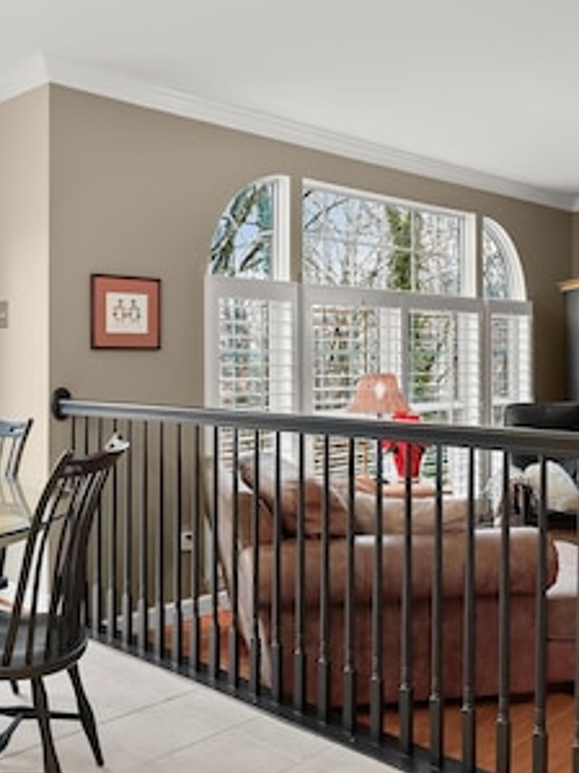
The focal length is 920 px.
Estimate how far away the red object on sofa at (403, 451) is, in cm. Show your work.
Endpoints: (413, 412), (401, 481)
Physical size ≈ 36.8 cm
Size in pixels = √((413 - 401)² + (481 - 412)²) = 70 px
Distance from the camera = focal length · physical size / size in pixels = 920 · 36.8 / 70 = 483.7 cm
